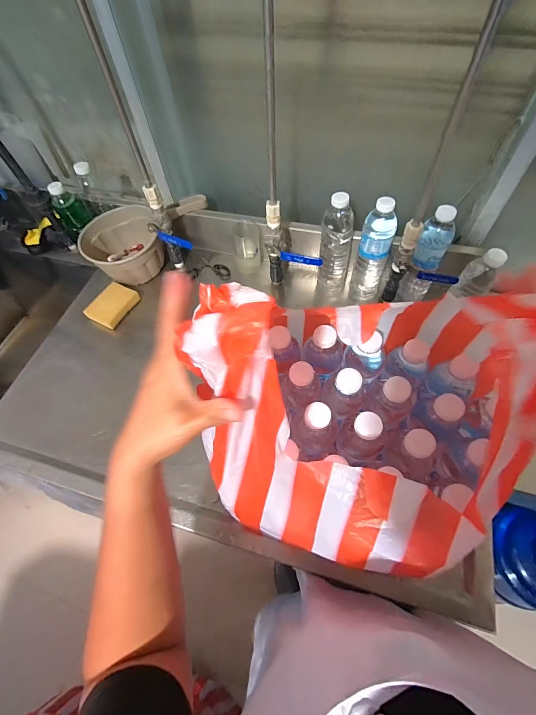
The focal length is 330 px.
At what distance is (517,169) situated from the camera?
0.542 metres

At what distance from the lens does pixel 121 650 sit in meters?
0.290

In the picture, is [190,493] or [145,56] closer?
[190,493]

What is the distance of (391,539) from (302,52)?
0.901 metres

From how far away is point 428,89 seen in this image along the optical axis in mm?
678

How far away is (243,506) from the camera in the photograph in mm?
345

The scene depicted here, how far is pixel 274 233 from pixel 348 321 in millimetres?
345

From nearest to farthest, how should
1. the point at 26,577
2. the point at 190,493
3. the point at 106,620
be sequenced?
the point at 106,620 → the point at 190,493 → the point at 26,577

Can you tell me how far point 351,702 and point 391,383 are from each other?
290 millimetres

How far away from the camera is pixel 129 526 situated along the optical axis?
0.912ft

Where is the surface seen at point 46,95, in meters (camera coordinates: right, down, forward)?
(-0.520, -0.613, 0.776)

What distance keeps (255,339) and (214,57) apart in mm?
842

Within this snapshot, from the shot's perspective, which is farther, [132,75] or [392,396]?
[132,75]

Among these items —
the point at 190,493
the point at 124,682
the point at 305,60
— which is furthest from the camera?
the point at 305,60

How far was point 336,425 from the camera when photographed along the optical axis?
0.437 meters

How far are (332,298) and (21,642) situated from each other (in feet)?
5.548

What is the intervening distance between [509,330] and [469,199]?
1.931ft

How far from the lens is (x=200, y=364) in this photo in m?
0.243

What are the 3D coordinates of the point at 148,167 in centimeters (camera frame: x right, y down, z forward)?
(-28.5, -45.5, 79.2)

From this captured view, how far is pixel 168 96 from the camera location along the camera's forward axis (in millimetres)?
667

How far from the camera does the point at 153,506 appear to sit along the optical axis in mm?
291

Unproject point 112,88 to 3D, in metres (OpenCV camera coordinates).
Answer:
(-0.240, -0.416, 0.513)

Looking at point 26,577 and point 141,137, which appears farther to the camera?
point 26,577
